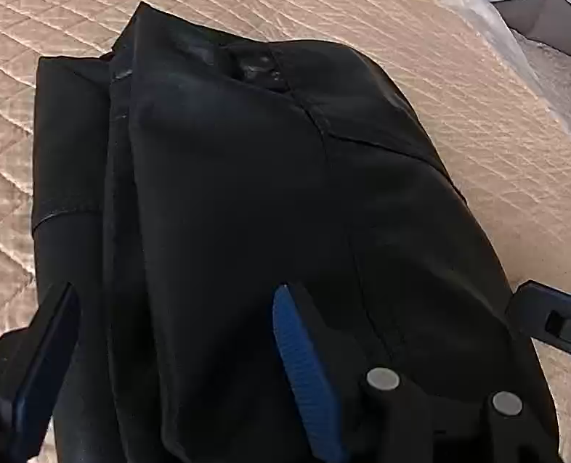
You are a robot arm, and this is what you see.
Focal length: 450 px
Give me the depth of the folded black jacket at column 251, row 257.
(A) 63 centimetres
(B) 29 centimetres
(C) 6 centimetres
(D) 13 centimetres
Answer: D
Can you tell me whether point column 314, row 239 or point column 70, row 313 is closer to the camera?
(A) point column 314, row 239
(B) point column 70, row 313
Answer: B
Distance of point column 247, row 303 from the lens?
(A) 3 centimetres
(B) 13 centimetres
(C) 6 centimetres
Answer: B
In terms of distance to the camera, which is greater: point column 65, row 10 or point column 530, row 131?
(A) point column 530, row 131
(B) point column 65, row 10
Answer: A
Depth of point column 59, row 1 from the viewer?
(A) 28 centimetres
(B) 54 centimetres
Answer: A
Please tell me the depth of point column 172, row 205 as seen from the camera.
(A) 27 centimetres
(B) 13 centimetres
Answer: B
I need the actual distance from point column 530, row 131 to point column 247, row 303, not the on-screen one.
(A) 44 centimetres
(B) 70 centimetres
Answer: A
